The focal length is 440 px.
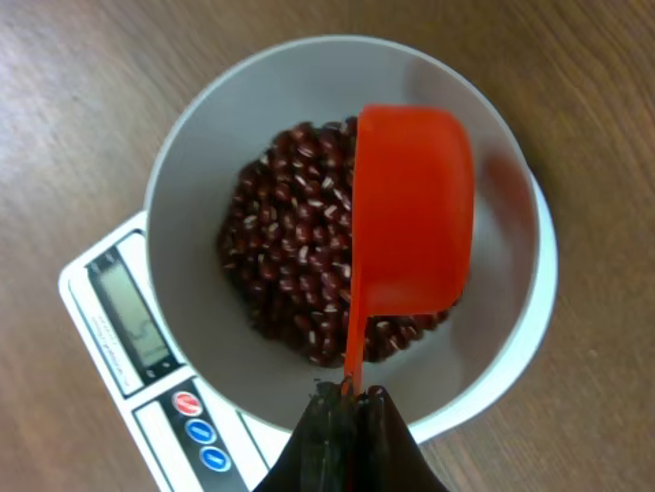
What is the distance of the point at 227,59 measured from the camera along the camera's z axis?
0.232m

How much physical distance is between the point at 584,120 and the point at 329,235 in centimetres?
13.3

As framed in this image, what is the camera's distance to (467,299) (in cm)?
15.7

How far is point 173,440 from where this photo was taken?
8.60 inches

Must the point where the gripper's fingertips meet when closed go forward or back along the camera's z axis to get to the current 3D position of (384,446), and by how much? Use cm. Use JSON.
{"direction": "back", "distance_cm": 3.0}

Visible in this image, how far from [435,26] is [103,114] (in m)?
0.181

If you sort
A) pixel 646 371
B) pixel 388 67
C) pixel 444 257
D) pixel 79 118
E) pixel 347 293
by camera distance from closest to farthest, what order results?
pixel 444 257, pixel 388 67, pixel 347 293, pixel 646 371, pixel 79 118

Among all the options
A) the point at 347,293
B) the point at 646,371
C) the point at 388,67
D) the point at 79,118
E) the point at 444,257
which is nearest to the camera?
the point at 444,257

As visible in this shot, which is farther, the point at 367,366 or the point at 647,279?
the point at 647,279

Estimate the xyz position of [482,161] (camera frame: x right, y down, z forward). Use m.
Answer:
(0.049, -0.026, 0.136)

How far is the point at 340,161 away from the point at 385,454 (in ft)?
0.399

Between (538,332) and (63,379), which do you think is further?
(63,379)

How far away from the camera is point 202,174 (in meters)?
0.156

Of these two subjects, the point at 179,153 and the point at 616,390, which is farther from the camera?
the point at 616,390

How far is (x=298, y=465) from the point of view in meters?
0.060

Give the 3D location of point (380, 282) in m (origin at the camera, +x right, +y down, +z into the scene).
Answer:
(0.014, 0.009, 0.115)

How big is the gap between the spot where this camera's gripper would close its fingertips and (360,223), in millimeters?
44

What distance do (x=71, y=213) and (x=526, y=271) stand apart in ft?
0.772

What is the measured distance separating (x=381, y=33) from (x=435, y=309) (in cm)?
15.5

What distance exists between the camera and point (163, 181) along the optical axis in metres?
0.145

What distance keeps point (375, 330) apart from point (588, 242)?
0.362 feet

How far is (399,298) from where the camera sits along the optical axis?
0.117 meters

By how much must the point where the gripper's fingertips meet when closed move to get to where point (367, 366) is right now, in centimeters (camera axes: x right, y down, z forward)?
(0.9, 1.1, 7.2)

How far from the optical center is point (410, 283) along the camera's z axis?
0.116 m

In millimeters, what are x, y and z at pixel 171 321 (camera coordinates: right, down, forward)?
(-49, 24, 143)

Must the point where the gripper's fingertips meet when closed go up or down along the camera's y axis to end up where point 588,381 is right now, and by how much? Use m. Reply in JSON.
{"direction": "down", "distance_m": 0.028}

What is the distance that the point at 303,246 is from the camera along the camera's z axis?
0.166 metres
